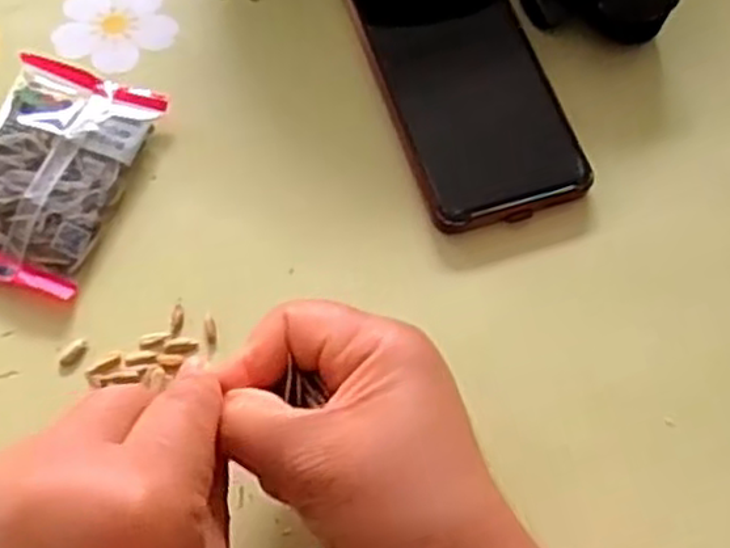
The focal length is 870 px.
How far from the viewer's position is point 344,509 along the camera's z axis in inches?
10.18

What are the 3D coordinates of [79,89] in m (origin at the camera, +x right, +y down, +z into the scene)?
(-0.129, -0.083, 0.396)

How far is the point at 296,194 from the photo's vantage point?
15.33 inches

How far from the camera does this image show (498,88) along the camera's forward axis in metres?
0.405

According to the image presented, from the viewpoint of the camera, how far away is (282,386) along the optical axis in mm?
300

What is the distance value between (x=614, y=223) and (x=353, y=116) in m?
0.129

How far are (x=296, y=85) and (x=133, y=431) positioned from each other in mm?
218

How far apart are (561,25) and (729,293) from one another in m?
0.153

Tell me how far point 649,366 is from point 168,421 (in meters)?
0.220

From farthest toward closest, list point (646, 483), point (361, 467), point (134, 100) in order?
point (134, 100), point (646, 483), point (361, 467)

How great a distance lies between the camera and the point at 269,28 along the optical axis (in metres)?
0.429

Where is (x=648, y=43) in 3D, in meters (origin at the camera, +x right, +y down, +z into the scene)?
(0.141, -0.114, 0.430)

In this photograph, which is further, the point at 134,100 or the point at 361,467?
the point at 134,100

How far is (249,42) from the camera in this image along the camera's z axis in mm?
425

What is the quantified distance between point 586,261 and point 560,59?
0.108 m

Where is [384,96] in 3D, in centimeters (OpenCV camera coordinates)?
(0.9, -8.3, 40.5)

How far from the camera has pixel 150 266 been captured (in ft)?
1.221

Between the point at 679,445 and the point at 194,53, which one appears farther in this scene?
the point at 194,53

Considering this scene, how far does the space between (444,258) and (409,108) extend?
0.074 m

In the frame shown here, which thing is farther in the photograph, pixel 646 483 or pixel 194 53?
pixel 194 53

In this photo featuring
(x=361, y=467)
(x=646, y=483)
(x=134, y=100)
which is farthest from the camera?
(x=134, y=100)

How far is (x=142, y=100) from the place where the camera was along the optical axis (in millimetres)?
397

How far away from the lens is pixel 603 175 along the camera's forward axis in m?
0.400
